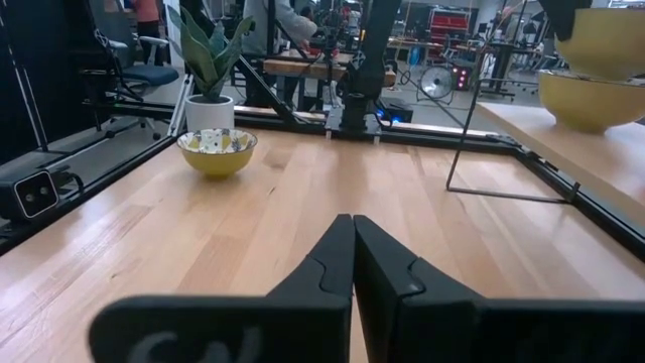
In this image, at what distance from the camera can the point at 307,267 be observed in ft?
0.228

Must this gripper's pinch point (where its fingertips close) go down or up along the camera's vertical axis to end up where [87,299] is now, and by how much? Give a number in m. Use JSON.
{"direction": "down", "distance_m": 0.094}

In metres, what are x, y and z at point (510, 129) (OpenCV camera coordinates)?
(0.229, -0.063, 0.388)

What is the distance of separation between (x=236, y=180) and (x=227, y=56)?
0.253m

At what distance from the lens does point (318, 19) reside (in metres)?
1.919

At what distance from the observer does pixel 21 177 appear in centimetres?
38.6

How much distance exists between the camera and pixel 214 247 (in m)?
0.389

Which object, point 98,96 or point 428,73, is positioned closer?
point 98,96

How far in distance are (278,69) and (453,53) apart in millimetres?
3559

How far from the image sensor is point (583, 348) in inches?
1.37

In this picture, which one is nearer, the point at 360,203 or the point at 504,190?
the point at 360,203

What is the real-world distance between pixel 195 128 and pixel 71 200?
0.914 ft

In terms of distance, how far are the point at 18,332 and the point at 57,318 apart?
1.01 inches

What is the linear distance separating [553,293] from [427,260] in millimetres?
141

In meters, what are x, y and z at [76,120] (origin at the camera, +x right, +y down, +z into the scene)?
(-1.754, -0.442, 2.325)

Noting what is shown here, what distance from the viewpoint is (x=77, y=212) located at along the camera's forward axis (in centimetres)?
42.9

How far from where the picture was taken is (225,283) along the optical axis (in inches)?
13.31

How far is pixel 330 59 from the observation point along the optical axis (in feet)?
6.057

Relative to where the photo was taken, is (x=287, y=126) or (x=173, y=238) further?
(x=287, y=126)

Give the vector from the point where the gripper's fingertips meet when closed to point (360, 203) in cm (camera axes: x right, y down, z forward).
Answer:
(5.2, 1.5, 39.9)

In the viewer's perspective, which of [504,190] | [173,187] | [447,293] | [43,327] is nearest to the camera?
[447,293]

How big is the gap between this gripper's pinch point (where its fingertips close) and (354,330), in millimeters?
187

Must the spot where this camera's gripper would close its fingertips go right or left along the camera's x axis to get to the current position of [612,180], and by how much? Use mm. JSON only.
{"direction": "right", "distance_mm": 214}

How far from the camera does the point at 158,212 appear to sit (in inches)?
17.43

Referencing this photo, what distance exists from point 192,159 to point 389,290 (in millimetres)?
480

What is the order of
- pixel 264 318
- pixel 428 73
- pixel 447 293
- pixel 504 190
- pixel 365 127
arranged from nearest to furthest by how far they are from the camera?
pixel 264 318, pixel 447 293, pixel 504 190, pixel 365 127, pixel 428 73

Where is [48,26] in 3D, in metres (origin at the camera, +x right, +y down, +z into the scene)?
(-1.687, -0.966, 2.013)
